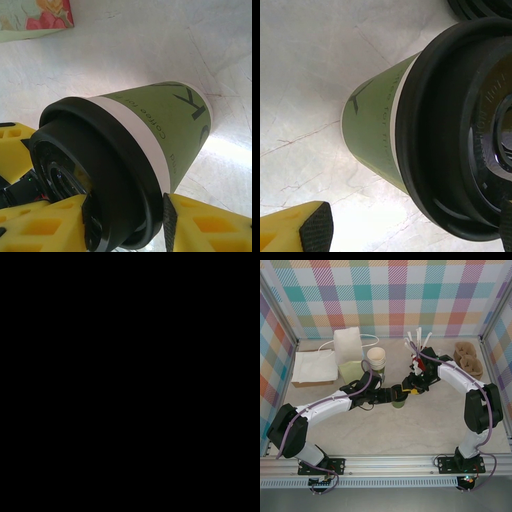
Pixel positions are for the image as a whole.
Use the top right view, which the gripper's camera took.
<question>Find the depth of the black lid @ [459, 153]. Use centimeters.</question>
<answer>7.9 cm.</answer>
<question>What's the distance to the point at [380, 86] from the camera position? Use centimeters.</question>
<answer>12.2 cm.</answer>
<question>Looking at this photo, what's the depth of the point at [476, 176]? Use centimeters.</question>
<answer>8.5 cm.</answer>
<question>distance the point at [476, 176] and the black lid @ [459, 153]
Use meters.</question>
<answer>0.012 m.</answer>
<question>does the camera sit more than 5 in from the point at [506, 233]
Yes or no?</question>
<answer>No.</answer>
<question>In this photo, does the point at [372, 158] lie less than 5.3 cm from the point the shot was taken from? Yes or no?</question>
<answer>No.</answer>
